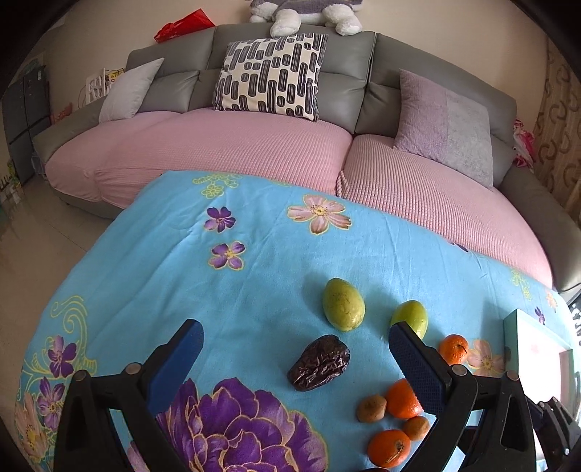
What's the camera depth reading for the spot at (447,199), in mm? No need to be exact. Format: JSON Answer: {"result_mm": 405}
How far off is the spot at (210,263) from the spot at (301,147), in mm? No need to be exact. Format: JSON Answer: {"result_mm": 373}
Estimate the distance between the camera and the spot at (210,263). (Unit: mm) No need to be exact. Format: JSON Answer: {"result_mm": 228}
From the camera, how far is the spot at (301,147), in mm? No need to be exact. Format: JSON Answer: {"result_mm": 475}
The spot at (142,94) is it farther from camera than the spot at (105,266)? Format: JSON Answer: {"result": true}
